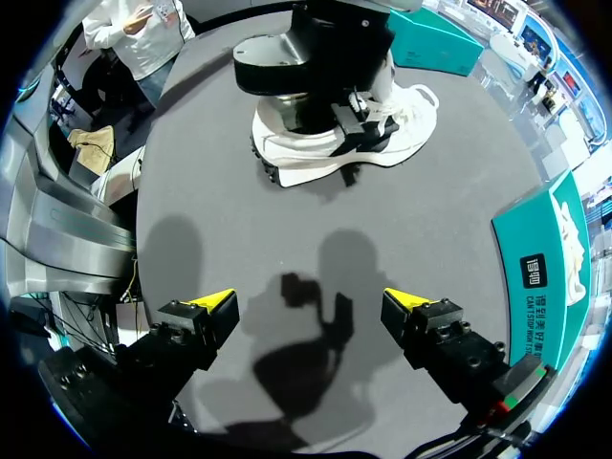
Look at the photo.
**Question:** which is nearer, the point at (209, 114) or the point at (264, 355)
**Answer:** The point at (264, 355), by the look of it.

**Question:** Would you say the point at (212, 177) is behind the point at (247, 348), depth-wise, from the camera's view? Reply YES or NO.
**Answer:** YES

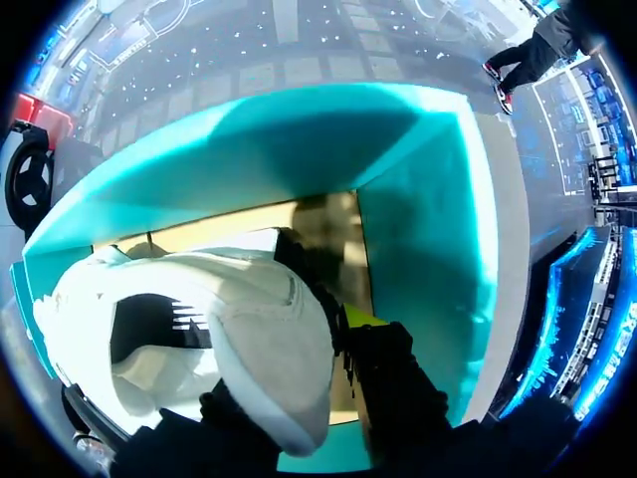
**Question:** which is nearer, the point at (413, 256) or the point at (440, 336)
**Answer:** The point at (440, 336), by the look of it.

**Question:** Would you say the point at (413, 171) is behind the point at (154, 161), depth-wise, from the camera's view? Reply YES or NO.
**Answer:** YES

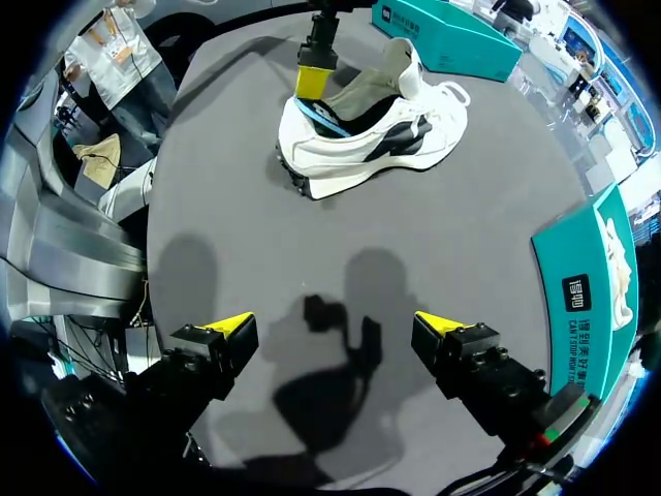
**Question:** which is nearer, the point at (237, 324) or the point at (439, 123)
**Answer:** The point at (237, 324), by the look of it.

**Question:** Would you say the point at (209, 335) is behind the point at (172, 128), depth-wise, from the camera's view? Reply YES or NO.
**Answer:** NO

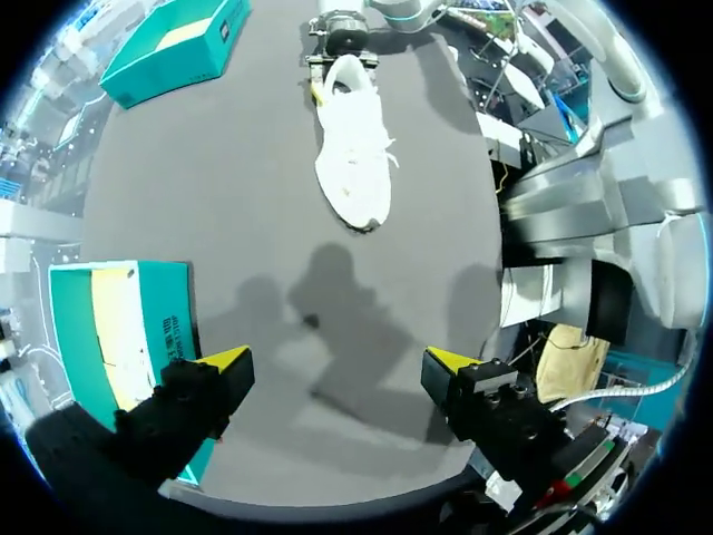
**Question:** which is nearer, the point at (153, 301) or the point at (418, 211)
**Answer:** The point at (153, 301), by the look of it.

